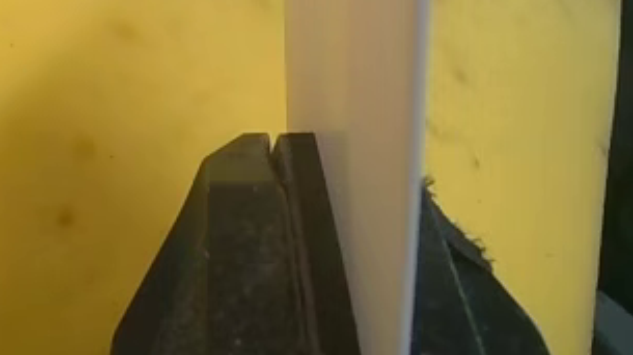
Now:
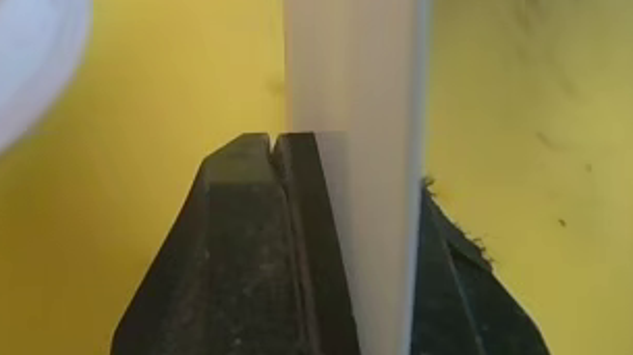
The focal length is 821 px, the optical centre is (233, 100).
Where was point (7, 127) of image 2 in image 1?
out of view
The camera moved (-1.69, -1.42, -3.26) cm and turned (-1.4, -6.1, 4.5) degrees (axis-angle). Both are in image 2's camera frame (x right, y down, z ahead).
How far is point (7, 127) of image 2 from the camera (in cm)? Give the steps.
Match in image 1: out of view, so can't triangulate
Depth ~ 14.9 cm
